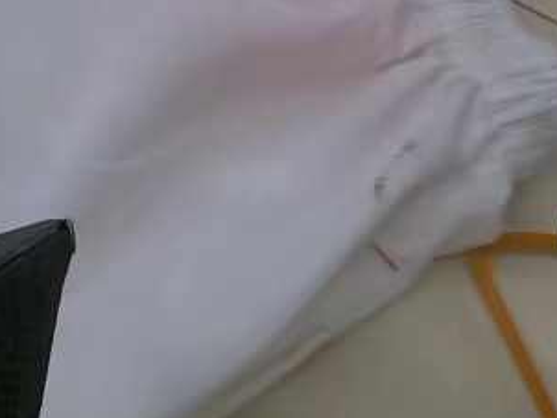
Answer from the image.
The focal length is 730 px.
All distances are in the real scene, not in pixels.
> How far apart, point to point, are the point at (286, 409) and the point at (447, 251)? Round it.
6 cm.
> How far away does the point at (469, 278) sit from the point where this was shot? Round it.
20 cm.
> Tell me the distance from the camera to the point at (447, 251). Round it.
19 cm.
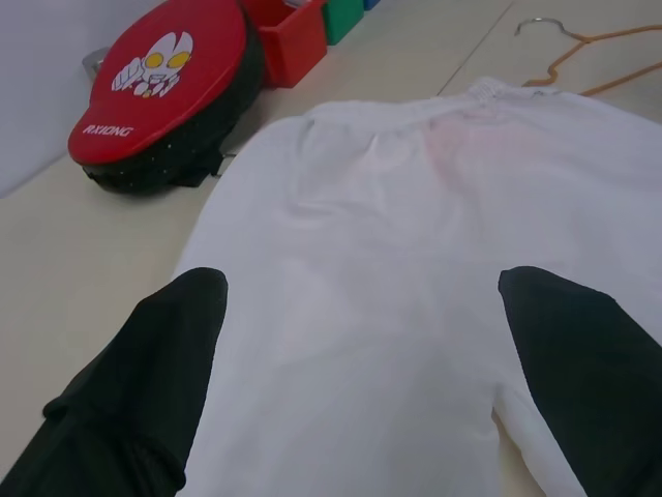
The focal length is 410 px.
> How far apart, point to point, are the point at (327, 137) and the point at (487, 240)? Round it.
17 cm.
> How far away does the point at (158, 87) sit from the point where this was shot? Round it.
38 cm.
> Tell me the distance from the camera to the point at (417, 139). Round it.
34 cm.
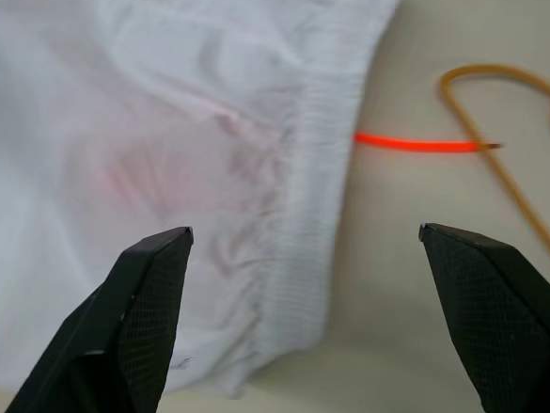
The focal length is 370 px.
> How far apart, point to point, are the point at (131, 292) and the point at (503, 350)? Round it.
7 cm.
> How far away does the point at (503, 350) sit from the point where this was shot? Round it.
7 cm.
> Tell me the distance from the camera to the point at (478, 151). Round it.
17 cm.
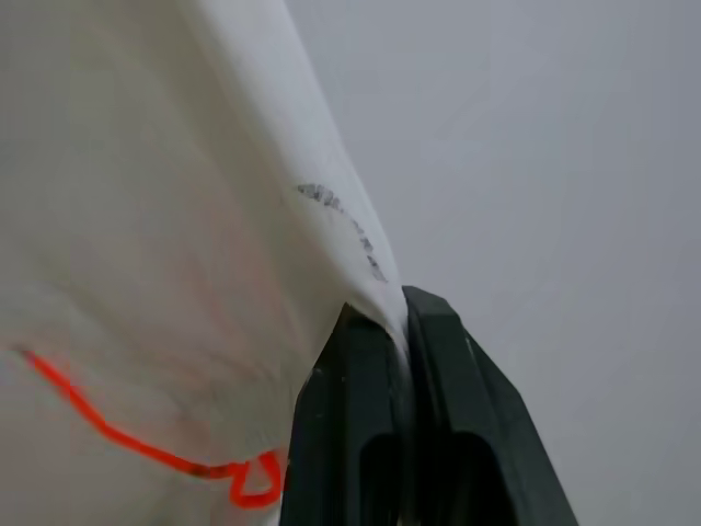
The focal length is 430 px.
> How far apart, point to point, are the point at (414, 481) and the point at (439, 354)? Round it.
2 cm.
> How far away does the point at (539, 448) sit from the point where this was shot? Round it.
6 cm.
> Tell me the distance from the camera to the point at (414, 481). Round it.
7 cm.
